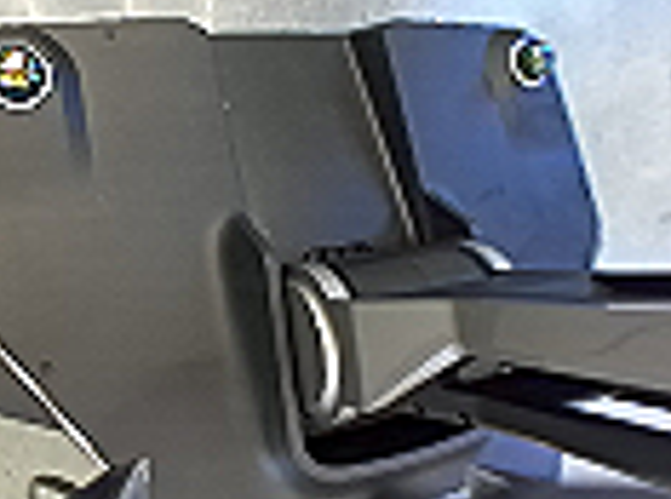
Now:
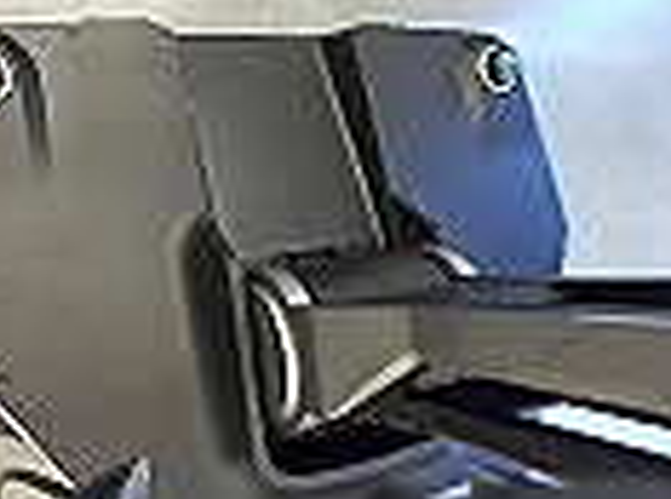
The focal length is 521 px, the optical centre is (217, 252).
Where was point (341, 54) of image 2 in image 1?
[370, 49]
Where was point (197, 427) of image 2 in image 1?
[234, 418]
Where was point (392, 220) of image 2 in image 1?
[422, 214]
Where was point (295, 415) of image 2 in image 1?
[332, 409]
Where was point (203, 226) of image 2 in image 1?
[238, 221]
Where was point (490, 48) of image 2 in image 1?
[520, 43]
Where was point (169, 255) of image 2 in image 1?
[205, 249]
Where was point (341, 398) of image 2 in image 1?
[379, 392]
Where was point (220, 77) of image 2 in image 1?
[252, 74]
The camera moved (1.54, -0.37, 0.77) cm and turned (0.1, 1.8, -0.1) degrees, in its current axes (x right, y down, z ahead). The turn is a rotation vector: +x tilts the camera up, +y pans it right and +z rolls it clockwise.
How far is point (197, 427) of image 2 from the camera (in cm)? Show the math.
Match in image 1: (234, 418)
Lens distortion: small
Without the rotation = (234, 418) rotated by (-0.1, -1.8, 0.1) degrees = (217, 419)
Shift in x = 217 - 197 = 20 px
Pixels from centre = 217 - 217 = 0 px
Depth = (focal length * move right - pixels from centre * move ahead) / shift = (521 * 1.54 - 0 * 0.77) / 20 = (802.34 - 0) / 20 = 802.34 / 20 = 40.1 cm
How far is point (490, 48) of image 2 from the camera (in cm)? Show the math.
Match in image 1: (520, 43)
Lens distortion: small
Without the rotation = (520, 43) rotated by (-0.1, -1.8, 0.1) degrees = (499, 48)
Shift in x = 499 - 490 = 9 px, too small to triangulate
Depth ≈ 58.1 cm
